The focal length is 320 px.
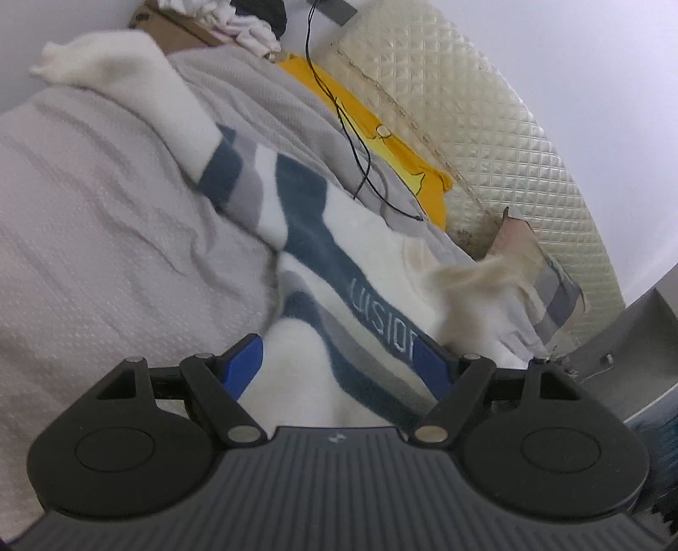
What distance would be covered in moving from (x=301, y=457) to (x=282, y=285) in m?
0.252

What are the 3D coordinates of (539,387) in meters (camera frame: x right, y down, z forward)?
(0.057, 0.035, 0.072)

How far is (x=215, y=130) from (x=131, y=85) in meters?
0.130

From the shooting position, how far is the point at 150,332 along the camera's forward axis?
0.653 feet

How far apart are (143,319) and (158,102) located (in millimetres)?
248

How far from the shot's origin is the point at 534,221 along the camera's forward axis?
1088mm

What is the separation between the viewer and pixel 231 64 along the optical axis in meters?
0.518

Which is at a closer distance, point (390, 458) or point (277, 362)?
point (390, 458)

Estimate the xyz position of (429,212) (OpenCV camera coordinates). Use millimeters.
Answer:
(239, -140, 809)

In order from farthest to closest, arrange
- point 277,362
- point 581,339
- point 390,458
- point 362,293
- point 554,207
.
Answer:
point 581,339 > point 554,207 > point 362,293 > point 277,362 > point 390,458

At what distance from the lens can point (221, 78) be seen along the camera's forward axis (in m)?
0.495

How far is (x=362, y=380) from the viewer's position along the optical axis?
0.306m

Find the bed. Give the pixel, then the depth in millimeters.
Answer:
(85, 211), 197 millimeters

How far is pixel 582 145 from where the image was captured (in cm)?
93.5

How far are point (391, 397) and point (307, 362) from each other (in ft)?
0.440

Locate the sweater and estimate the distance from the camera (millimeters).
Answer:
(321, 263), 358 millimeters

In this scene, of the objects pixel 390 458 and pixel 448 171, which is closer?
pixel 390 458

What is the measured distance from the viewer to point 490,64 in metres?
0.849

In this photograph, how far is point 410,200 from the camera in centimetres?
73.9
